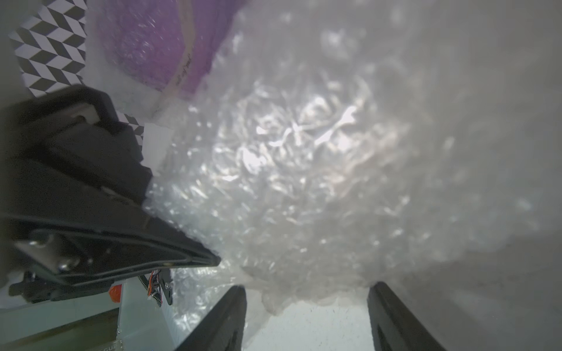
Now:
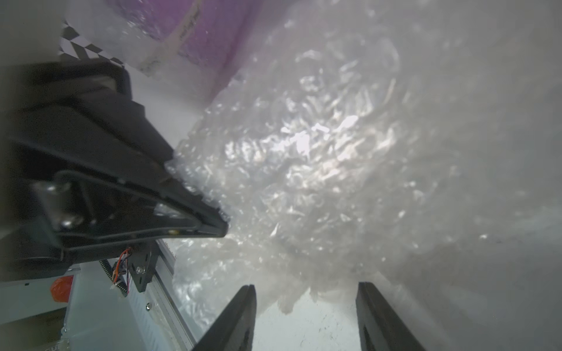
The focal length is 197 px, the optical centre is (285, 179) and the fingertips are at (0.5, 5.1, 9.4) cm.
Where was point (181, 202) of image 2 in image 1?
[164, 242]
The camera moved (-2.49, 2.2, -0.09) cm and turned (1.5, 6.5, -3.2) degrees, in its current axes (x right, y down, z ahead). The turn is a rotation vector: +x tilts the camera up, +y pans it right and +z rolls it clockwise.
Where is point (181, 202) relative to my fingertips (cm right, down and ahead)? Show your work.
Same point in image 1: (164, 242)
Lens distortion: small
Corrected for the turn = (164, 242) rotated by (-1.5, -6.5, 3.2) degrees = (126, 245)
Disparity in x = 126 - 181 = -55 px
Pixels from centre = 126 - 285 = -159 px
Depth = (focal length * move right - pixels from centre * move ahead) / disparity = (197 * (-2.49) - (-159) * (-0.09)) / (-55) = (-490.53 - 14.31) / (-55) = -504.84 / (-55) = 9.2 cm
Right of the camera = (x - centre x) * depth / focal length = (181 - 285) * 9.2 / 197 = -4.9 cm
Down from the camera = (y - centre y) * depth / focal length = (202 - 179) * 9.2 / 197 = 1.1 cm
From the fingertips = (right, down, depth) - fingertips = (-4.9, 1.1, 9.2) - (0.5, 5.1, 9.4) = (-5.4, -4.0, -0.2) cm
If I closed now, would that point be between the fingertips? no
